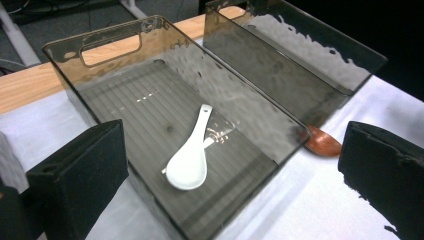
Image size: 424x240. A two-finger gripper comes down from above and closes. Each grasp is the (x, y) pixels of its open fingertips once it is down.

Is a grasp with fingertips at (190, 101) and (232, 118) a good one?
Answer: No

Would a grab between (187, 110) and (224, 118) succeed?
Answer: No

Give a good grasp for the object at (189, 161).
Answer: [[169, 136], [225, 169]]

